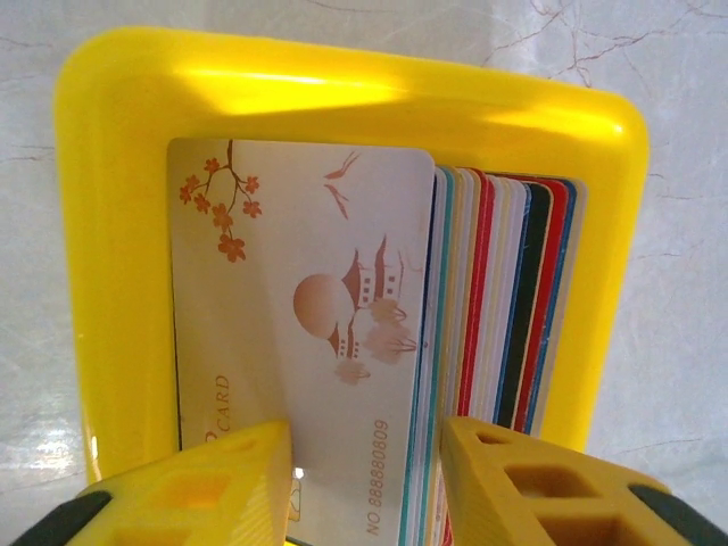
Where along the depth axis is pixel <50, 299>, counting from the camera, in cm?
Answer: Close to 9.6 cm.
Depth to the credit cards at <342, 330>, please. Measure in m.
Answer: It's about 0.079 m away.
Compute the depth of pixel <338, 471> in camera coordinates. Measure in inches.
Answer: Approximately 3.4 in.
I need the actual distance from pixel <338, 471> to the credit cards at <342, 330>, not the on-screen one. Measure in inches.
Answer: About 1.1 in apart.
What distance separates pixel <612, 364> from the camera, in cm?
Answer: Estimated at 14.5 cm.
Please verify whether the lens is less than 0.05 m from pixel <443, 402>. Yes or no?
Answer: no
